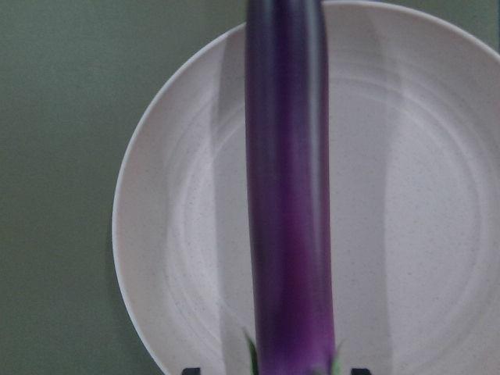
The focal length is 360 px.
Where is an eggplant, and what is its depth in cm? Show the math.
Position in the image: (289, 196)
Edges: (247, 188), (328, 186)
Apparent size = √((328 - 247)² + (188 - 186)²) = 81 px
Actual size ≈ 4.0 cm
Depth = focal length × actual size / apparent size = 360 × 4.0 / 81 = 17.8 cm
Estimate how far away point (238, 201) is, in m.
0.215
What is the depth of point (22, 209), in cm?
24.7
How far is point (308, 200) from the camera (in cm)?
17.3
